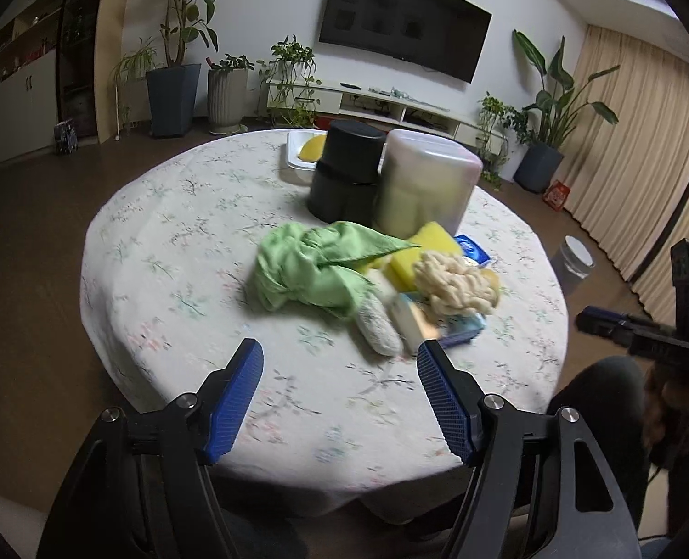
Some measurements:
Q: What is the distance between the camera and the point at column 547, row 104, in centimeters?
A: 150.9
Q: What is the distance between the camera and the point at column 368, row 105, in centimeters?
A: 195.5
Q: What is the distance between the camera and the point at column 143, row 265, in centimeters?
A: 22.5
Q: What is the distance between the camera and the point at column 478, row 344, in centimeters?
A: 24.8
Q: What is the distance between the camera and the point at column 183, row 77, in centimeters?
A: 124.7
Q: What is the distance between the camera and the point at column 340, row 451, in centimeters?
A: 15.8
